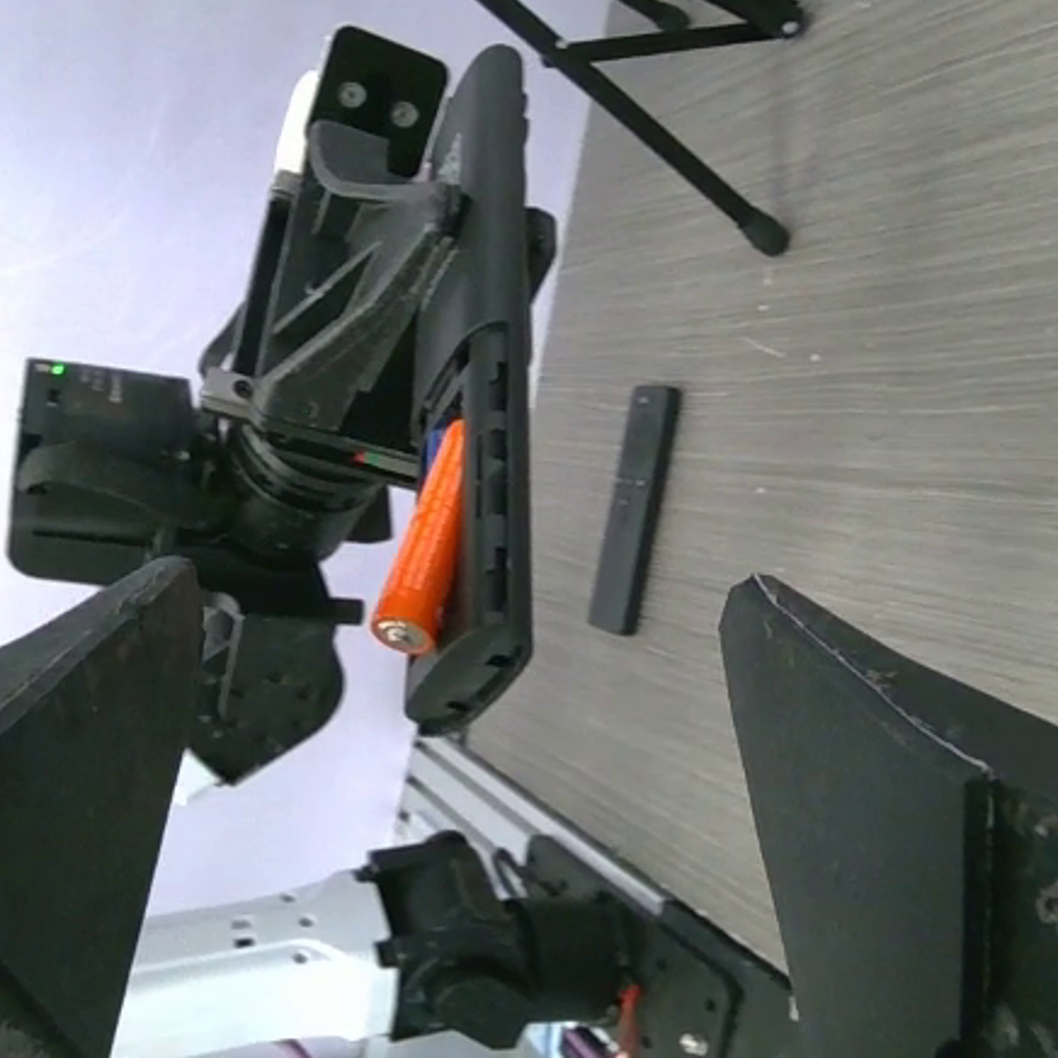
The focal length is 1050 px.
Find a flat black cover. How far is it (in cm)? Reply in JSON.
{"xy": [629, 508], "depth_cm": 63.3}
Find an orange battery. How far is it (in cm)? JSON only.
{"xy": [430, 544], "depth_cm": 16.3}
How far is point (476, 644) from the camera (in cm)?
15.4
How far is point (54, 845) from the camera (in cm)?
9.9
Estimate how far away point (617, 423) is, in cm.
68.0
